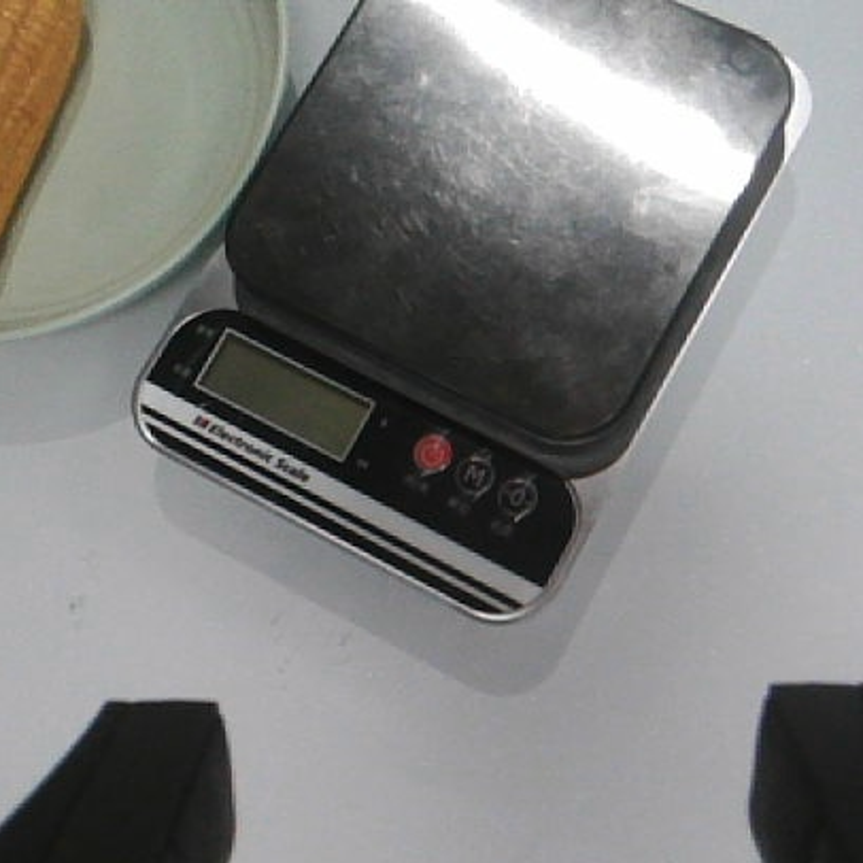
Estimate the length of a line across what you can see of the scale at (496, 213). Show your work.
True span ≈ 14.3 cm
Edge pixels: (272, 143), (674, 361)
Span in the image = √((674 − 272)² + (361 − 143)²) = 457 px
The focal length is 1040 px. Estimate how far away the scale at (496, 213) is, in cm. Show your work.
Depth = focal length × true span ÷ span in the image = 1040 × 14.3 ÷ 457 = 32.5 cm
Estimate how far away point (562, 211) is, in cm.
31.9
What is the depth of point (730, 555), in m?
0.329
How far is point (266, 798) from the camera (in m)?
0.322
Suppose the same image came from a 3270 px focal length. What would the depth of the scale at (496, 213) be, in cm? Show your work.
Depth = focal length × true span ÷ span in the image = 3270 × 14.3 ÷ 457 = 102.3 cm
